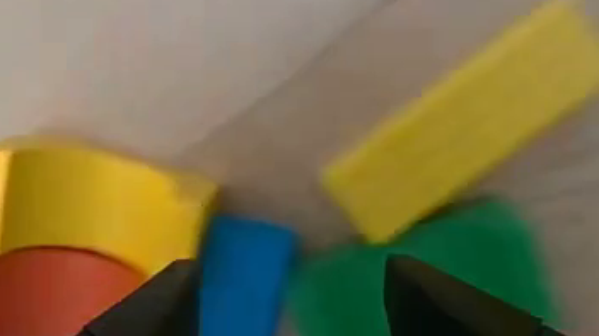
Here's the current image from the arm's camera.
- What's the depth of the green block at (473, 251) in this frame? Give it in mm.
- 146 mm
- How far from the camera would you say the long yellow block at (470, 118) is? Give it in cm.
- 14.2 cm
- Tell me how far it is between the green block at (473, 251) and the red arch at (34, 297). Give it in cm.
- 12.1 cm
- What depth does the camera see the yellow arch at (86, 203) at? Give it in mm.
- 146 mm
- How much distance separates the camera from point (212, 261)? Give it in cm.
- 15.0 cm
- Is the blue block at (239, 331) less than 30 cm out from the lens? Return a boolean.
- true
